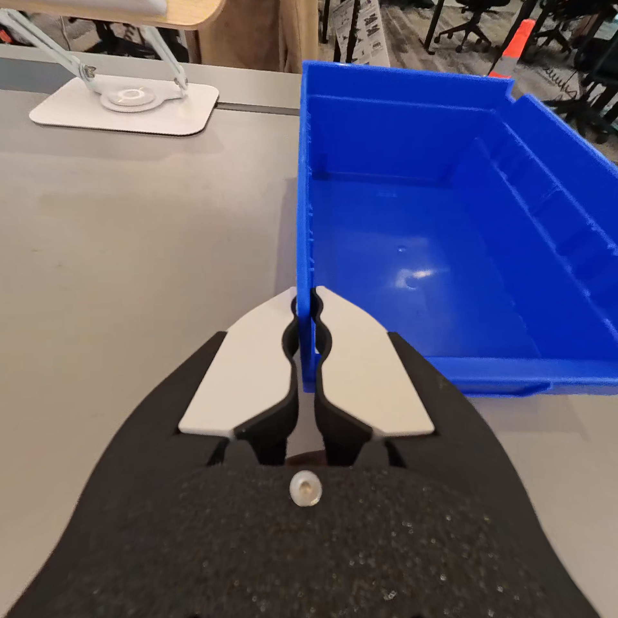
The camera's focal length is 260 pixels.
the point at (586, 136) distance from lens:
216.3 centimetres
viewer distance to the point at (493, 380):
13.5 centimetres
nearer of the point at (44, 375) and the point at (82, 181):
The point at (44, 375)
farther of the point at (203, 172) and the point at (299, 277):
The point at (203, 172)
